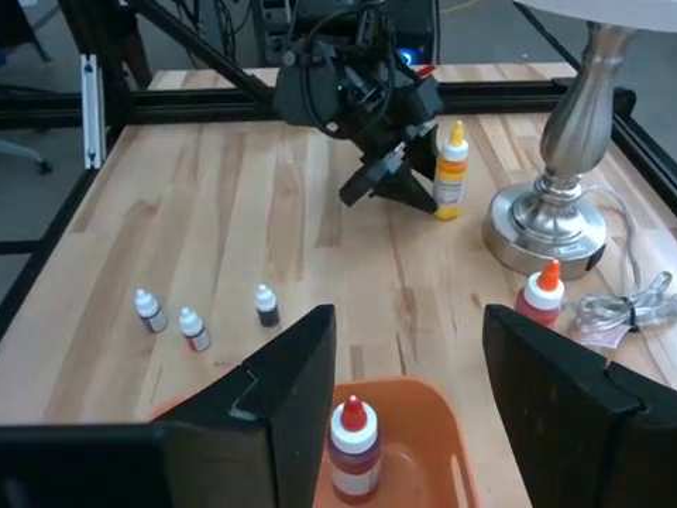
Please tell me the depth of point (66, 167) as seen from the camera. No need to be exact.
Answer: About 213 cm
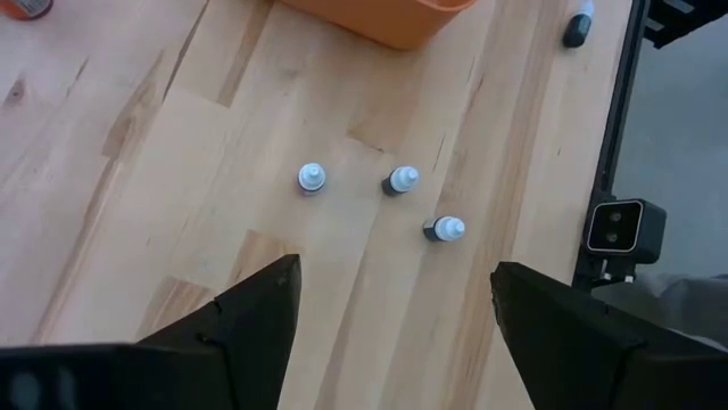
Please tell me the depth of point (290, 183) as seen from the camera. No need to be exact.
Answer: About 28 cm
